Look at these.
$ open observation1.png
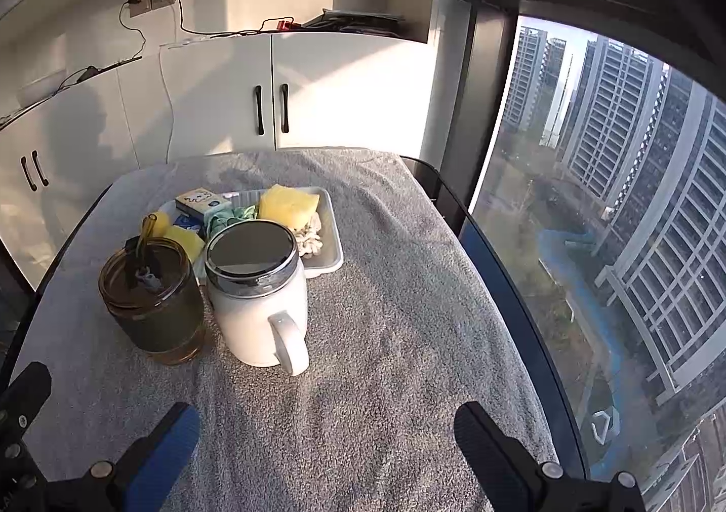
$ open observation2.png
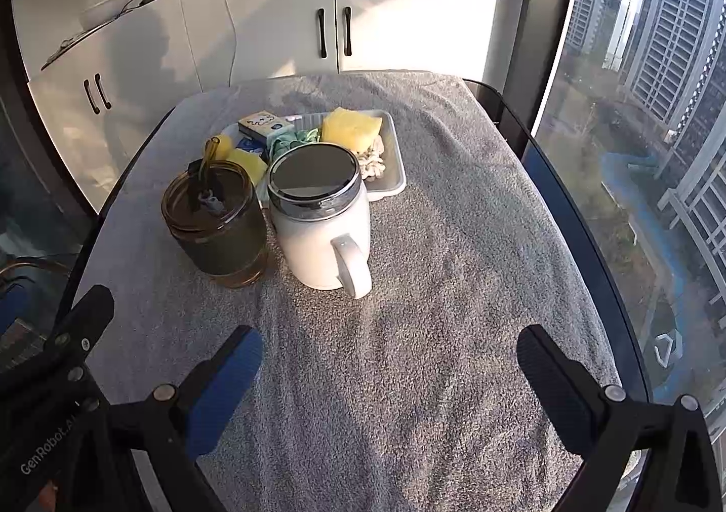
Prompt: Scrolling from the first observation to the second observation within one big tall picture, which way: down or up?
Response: down

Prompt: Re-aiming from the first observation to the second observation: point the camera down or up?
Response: down

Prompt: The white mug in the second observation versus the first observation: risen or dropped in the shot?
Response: risen

